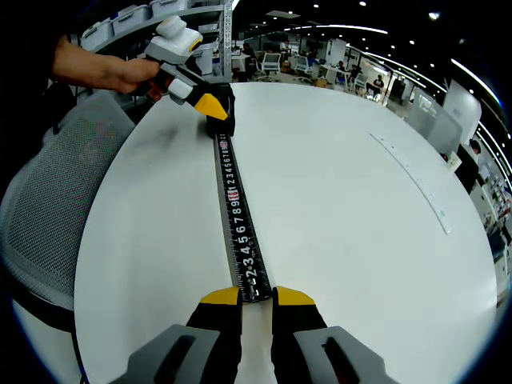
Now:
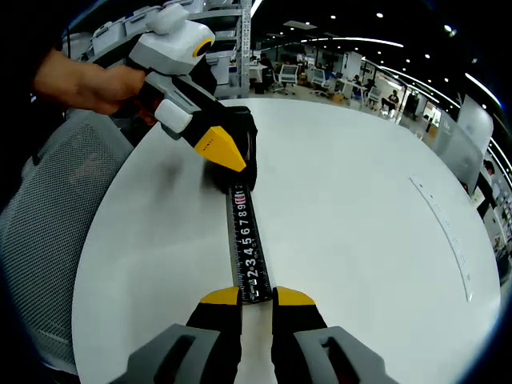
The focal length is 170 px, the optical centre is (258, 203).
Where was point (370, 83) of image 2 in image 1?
[356, 69]
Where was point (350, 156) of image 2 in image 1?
[311, 117]
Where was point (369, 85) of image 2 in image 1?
[354, 71]
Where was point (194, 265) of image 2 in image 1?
[191, 177]
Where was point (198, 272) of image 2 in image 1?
[193, 180]
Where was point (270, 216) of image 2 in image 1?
[244, 148]
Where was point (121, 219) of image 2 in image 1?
[133, 164]
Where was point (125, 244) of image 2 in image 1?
[137, 177]
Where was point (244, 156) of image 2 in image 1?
[226, 110]
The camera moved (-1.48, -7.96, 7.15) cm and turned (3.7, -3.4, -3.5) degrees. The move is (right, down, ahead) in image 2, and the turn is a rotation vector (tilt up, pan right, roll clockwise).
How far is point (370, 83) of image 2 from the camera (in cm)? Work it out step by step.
In image 1: (356, 69)
Lens distortion: too large to triangulate
Depth ≈ 313.3 cm
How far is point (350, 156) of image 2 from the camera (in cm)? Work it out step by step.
In image 1: (311, 117)
Lens distortion: too large to triangulate
Depth ≈ 27.3 cm
